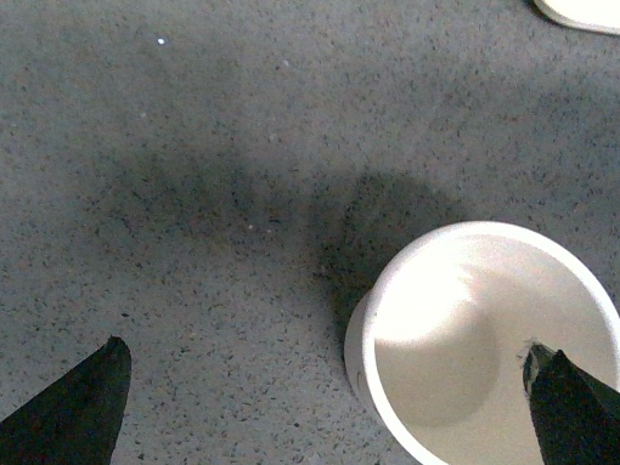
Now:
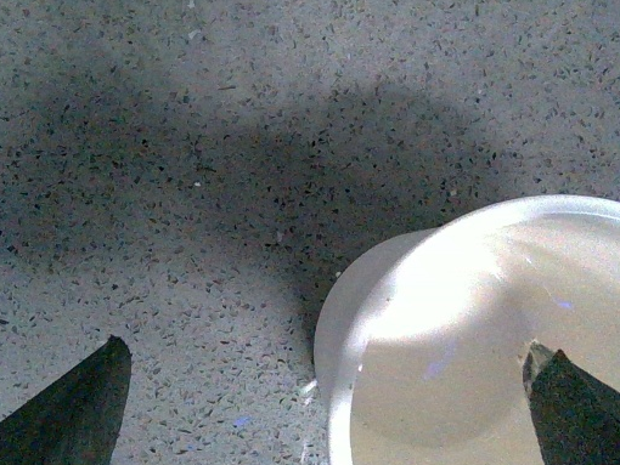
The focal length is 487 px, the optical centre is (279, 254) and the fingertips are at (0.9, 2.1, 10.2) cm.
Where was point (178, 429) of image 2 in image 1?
[242, 402]
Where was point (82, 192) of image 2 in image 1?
[190, 230]
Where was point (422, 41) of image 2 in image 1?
[422, 150]
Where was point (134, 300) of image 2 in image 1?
[219, 306]
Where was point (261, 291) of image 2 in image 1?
[308, 306]
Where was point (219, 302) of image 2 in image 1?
[278, 312]
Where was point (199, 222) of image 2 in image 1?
[269, 256]
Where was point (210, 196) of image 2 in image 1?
[277, 239]
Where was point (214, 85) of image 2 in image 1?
[284, 168]
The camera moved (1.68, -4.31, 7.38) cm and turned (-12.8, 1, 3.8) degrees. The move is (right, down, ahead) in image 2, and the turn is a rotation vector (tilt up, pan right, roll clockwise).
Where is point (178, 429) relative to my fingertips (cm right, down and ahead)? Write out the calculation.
Match in image 1: (242, 402)
Lens distortion: small
Corrected for the turn = (242, 402) rotated by (12.8, -1, -3.8) degrees = (241, 291)
Shift in y = 291 - 429 = -138 px
Pixels from centre = 291 - 254 = 37 px
Depth = (focal length * move down - pixels from centre * move ahead) / shift = (487 * (-4.31) - 37 * 7.38) / (-138) = (-2098.97 - 273.06) / (-138) = -2372.03 / (-138) = 17.2 cm
Right of the camera = (x - centre x) * depth / focal length = (178 - 279) * 17.2 / 487 = -3.6 cm
Down from the camera = (y - centre y) * depth / focal length = (429 - 254) * 17.2 / 487 = 6.2 cm
Offset = (right, down, depth) - fingertips = (-3.6, 6.2, 17.2) - (0.9, 2.1, 10.2) = (-4.5, 4.1, 7.0) cm
Between the fingers? no
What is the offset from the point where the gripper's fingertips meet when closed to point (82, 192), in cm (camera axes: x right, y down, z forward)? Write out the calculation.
Match in image 1: (190, 230)
Lens distortion: small
Corrected for the turn = (190, 230) rotated by (12.8, -1, -3.8) degrees = (173, 124)
Shift in x = 173 - 82 = 91 px
Pixels from centre = 173 - 279 = -106 px
Depth = (focal length * move right - pixels from centre * move ahead) / shift = (487 * 1.68 - (-106) * 7.38) / 91 = (818.16 - (-782.28)) / 91 = 1600.44 / 91 = 17.6 cm
Right of the camera = (x - centre x) * depth / focal length = (82 - 279) * 17.6 / 487 = -7.1 cm
Down from the camera = (y - centre y) * depth / focal length = (192 - 254) * 17.6 / 487 = -2.2 cm
Offset = (right, down, depth) - fingertips = (-7.1, -2.2, 17.6) - (0.9, 2.1, 10.2) = (-8.0, -4.3, 7.4) cm
Between the fingers? no
